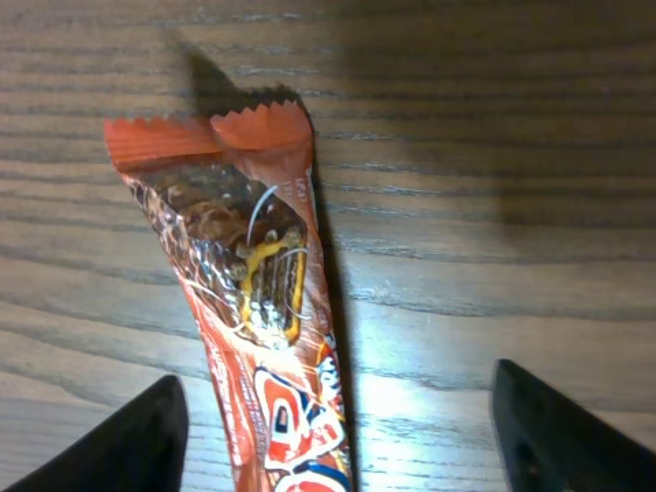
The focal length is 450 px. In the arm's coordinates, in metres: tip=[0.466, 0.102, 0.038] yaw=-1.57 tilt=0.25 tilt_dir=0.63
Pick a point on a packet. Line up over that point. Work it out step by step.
Packet: at (213, 171)
Going straight down, the gripper lands at: (344, 339)
Error right in the picture ≈ -0.033 m
Error up in the picture ≈ 0.048 m
Picture right, in the arm's axes = (cos(yaw), sin(yaw)) = (cos(-1.57), sin(-1.57)) = (0.001, -1.000)
Picture up, in the arm's axes = (-sin(yaw), cos(yaw)) = (1.000, 0.001)
Move = error right × picture right + error up × picture up = -0.033 × (0.001, -1.000) + 0.048 × (1.000, 0.001) = (0.048, 0.033) m
Goal = tip + move = (0.466, 0.102) + (0.048, 0.033) = (0.514, 0.135) m
Length of the move = √(0.048² + 0.033²) = 0.058 m
Lined up before the move (within 0.02 m)? 0.058 ≥ 0.02, so no
